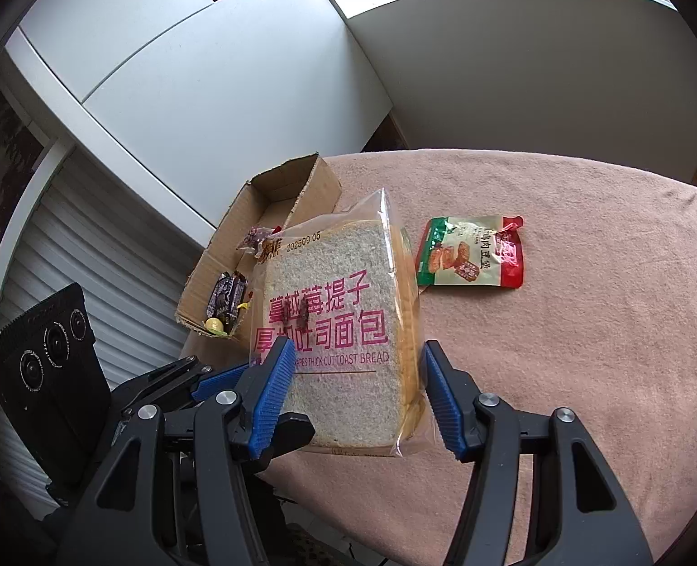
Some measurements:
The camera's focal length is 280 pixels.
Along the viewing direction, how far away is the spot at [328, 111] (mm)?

approx. 541 millimeters

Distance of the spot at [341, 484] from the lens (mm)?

approx. 178 millimeters

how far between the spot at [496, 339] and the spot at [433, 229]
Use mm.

approx. 121 millimeters

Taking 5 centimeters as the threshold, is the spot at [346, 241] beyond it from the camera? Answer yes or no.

yes

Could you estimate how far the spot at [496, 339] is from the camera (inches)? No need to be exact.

approx. 7 inches

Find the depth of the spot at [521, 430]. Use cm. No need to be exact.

approx. 6 centimeters

